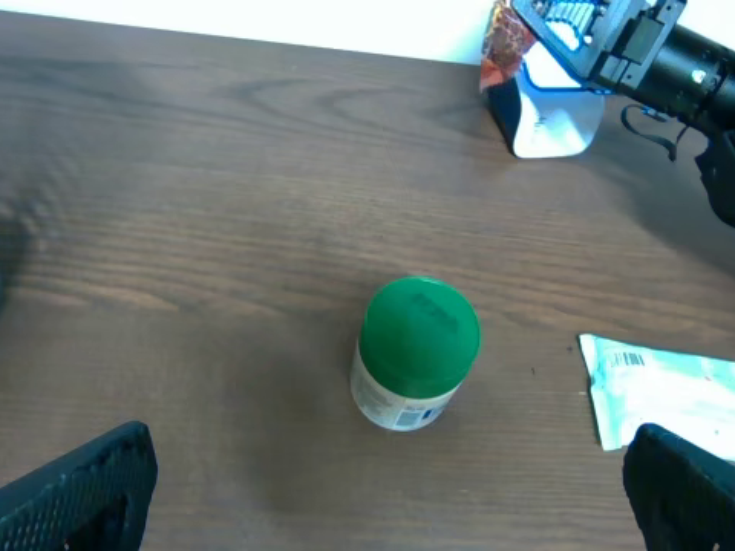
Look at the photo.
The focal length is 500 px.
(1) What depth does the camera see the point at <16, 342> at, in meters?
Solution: 0.327 meters.
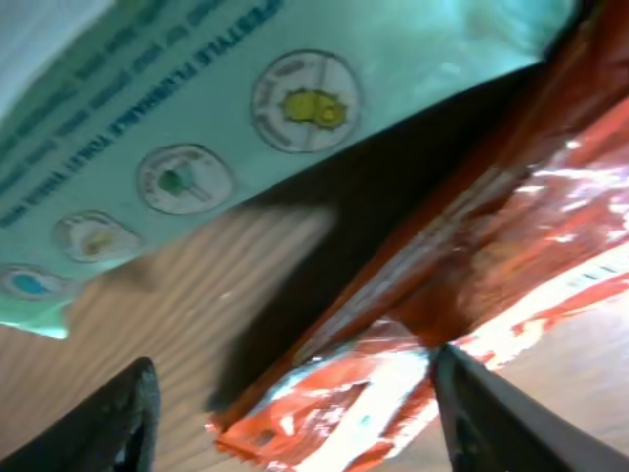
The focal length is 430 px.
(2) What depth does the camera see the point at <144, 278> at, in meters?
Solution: 0.104 meters.
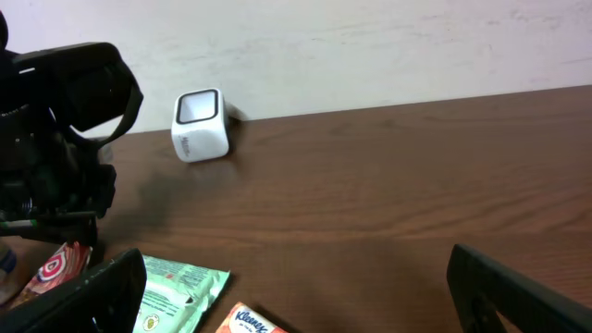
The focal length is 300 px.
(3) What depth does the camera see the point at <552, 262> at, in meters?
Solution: 0.254 meters.
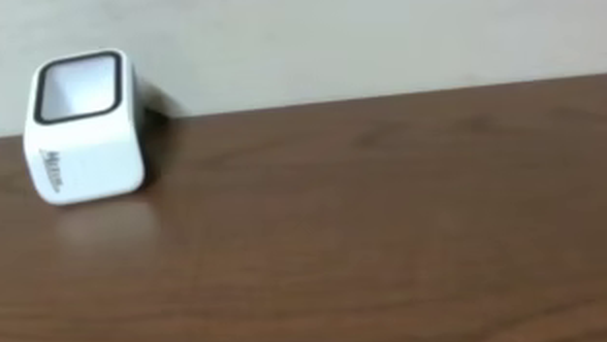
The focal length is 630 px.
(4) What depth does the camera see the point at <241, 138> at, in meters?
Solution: 0.555 meters.
